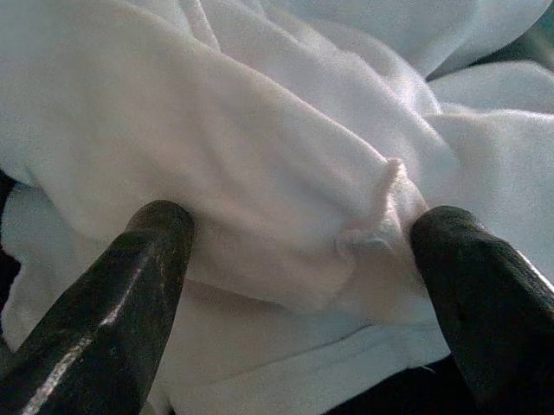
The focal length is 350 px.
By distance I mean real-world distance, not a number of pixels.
Query: How far is the point at (488, 138) away from the point at (97, 203)?
Result: Straight-line distance, the point at (488, 138) to the point at (97, 203): 12.1 centimeters.
Query: The point at (419, 47) nearer to the lens than the point at (119, 14)?
Result: No
Query: How far back from the lens is the point at (429, 209)?
Result: The camera's distance to the point at (429, 209) comes out to 9.5 centimeters.
Query: How far back from the lens is the point at (488, 138)?
Result: In this image, the depth of the point at (488, 138) is roughly 11.0 centimeters.
Query: Could you estimate how far the point at (472, 23) is from the camera?
Result: The distance from the camera to the point at (472, 23) is 14.2 centimeters.
